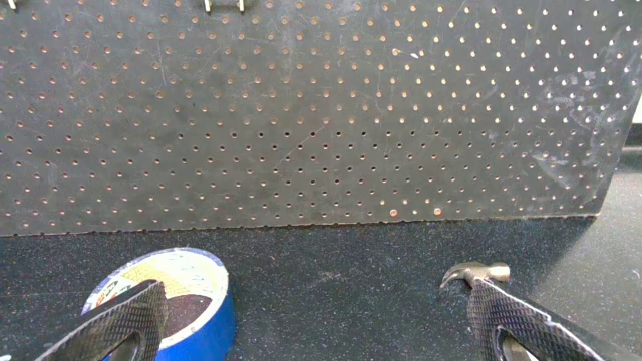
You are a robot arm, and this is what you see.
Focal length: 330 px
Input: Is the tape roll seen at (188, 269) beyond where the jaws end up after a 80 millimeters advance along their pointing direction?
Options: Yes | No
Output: Yes
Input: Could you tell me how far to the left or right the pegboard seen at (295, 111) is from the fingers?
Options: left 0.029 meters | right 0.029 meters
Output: left 0.029 meters
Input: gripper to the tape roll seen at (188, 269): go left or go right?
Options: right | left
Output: left
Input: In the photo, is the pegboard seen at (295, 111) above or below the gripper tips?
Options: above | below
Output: above
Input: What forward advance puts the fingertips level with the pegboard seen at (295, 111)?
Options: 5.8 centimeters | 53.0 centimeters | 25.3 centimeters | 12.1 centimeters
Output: 25.3 centimeters
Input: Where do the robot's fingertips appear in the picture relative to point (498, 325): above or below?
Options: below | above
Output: above
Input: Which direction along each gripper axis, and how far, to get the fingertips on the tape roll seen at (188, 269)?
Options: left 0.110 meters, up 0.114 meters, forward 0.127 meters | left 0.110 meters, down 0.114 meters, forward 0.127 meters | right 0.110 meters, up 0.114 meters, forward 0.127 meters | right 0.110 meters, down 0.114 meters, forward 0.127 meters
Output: left 0.110 meters, down 0.114 meters, forward 0.127 meters
